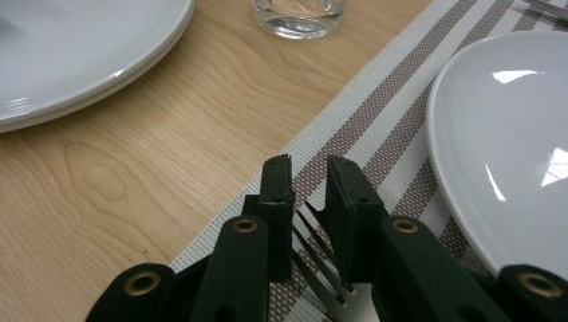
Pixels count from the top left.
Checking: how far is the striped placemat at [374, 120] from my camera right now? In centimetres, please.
16.2
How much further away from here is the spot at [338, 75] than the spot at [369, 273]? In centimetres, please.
9.9
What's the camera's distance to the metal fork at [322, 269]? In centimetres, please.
11.4
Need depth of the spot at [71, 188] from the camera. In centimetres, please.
13.2
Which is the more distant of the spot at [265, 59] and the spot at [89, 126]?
spot at [265, 59]
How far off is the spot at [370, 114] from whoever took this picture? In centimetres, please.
16.3
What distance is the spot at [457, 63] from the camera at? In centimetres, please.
16.5
